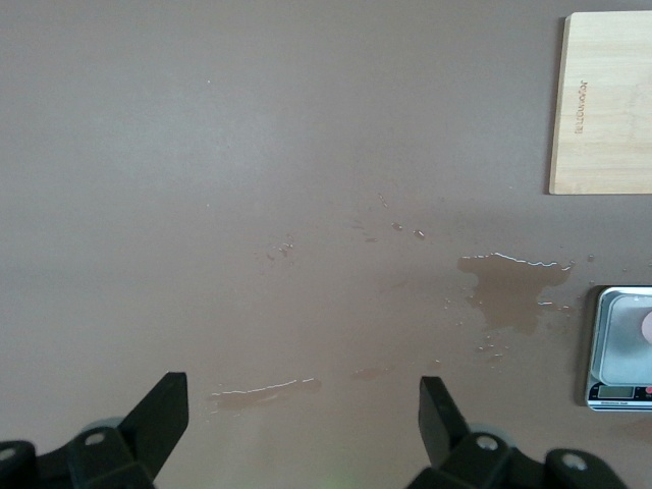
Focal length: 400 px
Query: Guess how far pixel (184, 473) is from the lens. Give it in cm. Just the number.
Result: 68.6
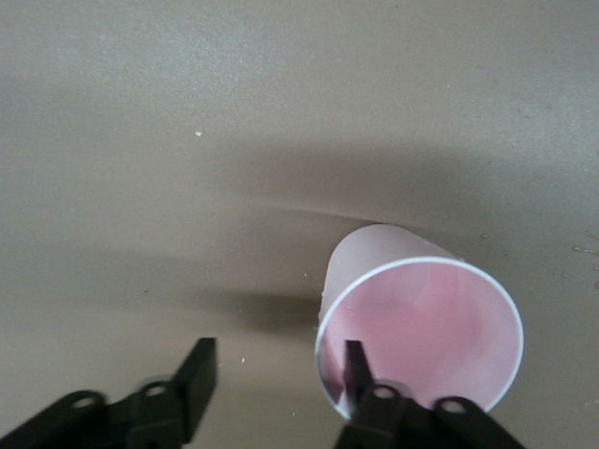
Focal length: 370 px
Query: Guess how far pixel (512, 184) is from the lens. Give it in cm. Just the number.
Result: 20.4
